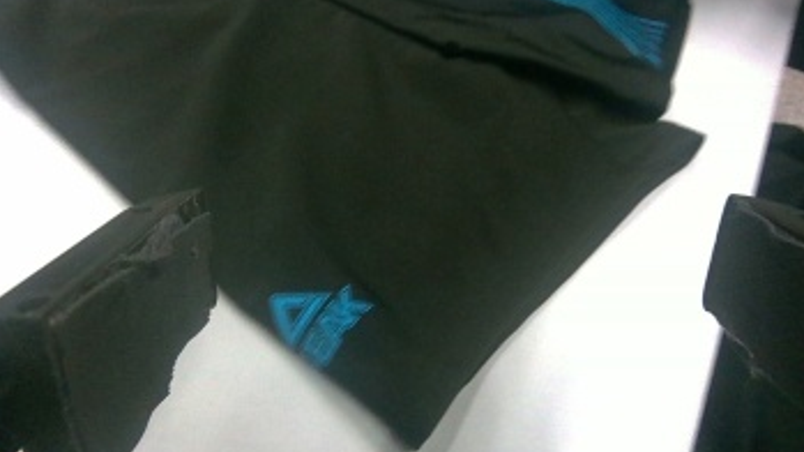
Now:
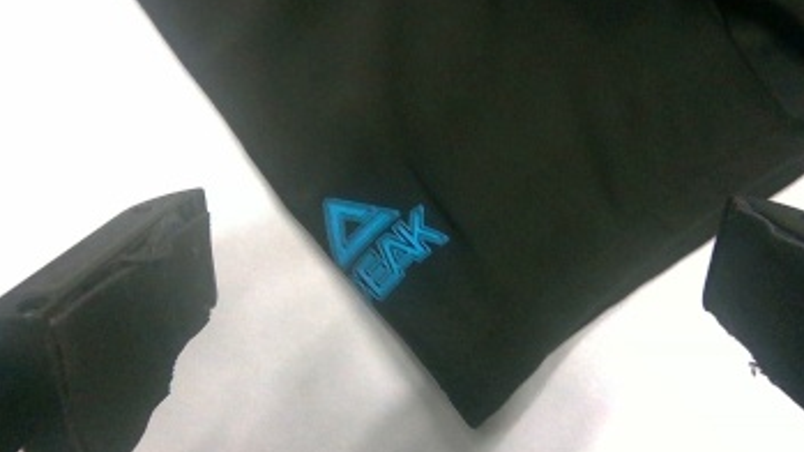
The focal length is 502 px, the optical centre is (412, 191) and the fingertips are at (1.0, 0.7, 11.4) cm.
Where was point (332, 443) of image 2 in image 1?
out of view
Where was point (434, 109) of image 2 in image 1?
[347, 208]
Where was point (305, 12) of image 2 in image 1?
[231, 149]
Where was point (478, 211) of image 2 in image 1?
[392, 279]
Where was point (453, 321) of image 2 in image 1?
[385, 369]
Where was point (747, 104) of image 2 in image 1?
[587, 160]
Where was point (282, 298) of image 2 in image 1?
[243, 383]
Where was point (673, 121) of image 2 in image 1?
[534, 182]
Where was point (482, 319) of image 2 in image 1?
[408, 362]
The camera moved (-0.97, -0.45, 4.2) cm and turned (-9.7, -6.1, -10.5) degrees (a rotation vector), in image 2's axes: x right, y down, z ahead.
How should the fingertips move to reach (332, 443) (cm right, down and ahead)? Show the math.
Match in image 1: out of view, so can't triangulate
Depth by eye ~ 12.2 cm
Right of the camera = (x - centre x) * depth / focal length = (332 - 412) * 12.2 / 502 = -1.9 cm
Down from the camera = (y - centre y) * depth / focal length = (443 - 191) * 12.2 / 502 = 6.1 cm
From the fingertips = (right, down, depth) - fingertips = (-1.9, 6.1, 12.2) - (1.0, 0.7, 11.4) = (-2.9, 5.4, 0.8) cm
Would the fingertips close on that exact spot? no
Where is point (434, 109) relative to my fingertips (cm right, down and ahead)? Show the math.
Match in image 1: (347, 208)
Lens distortion: small
Without the rotation = (347, 208) rotated by (9.7, 6.1, 10.5) degrees = (406, 116)
Parallax in x = 406 - 434 = -28 px
Pixels from centre = 406 - 412 = -6 px
Depth = (focal length * move right - pixels from centre * move ahead) / parallax = (502 * (-0.97) - (-6) * 4.2) / (-28) = (-486.94 - (-25.2)) / (-28) = -461.74 / (-28) = 16.5 cm
Right of the camera = (x - centre x) * depth / focal length = (434 - 412) * 16.5 / 502 = 0.7 cm
Down from the camera = (y - centre y) * depth / focal length = (109 - 191) * 16.5 / 502 = -2.7 cm
From the fingertips = (right, down, depth) - fingertips = (0.7, -2.7, 16.5) - (1.0, 0.7, 11.4) = (-0.3, -3.4, 5.1) cm
Would the fingertips close on that exact spot? no
